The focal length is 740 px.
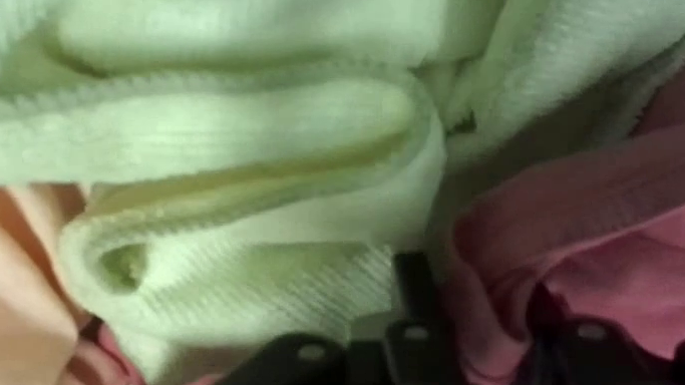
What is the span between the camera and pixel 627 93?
176mm

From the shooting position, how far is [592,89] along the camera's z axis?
16.7 cm

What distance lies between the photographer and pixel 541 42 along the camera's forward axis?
14.7 centimetres

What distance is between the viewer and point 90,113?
118 millimetres

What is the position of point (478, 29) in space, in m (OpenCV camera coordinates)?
(0.028, -0.034, 0.152)

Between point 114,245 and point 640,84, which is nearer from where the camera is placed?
point 114,245

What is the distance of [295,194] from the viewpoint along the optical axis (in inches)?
5.34

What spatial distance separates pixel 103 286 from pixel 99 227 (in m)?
0.019

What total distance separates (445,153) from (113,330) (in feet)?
0.304

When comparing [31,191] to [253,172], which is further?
[31,191]

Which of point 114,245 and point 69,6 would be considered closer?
point 69,6

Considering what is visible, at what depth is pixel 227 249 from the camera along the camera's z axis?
0.154 m

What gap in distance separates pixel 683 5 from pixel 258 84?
0.332 feet

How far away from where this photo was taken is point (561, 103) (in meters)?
0.163

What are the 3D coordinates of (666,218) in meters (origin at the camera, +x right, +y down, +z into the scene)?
(0.061, 0.005, 0.141)

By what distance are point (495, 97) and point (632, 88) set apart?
44 mm

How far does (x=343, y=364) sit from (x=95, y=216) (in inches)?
2.47

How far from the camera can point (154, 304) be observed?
16.5 cm

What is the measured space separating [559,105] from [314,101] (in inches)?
2.50

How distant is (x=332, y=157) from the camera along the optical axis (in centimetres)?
13.6

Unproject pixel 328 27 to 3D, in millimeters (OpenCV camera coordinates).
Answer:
(-3, -29, 131)

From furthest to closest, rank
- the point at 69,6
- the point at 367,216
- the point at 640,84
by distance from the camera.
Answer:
1. the point at 640,84
2. the point at 367,216
3. the point at 69,6

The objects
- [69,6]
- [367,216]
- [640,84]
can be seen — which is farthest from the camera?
[640,84]
